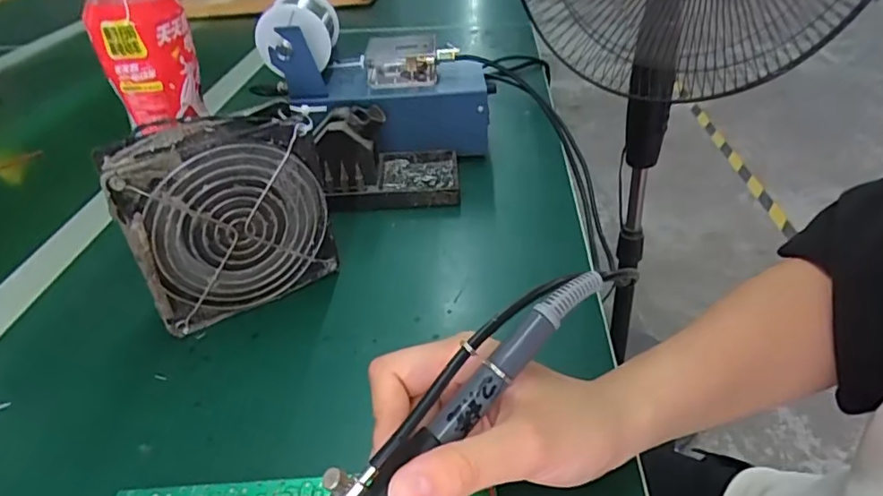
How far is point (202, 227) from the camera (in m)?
0.344
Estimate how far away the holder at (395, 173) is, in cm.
48.6
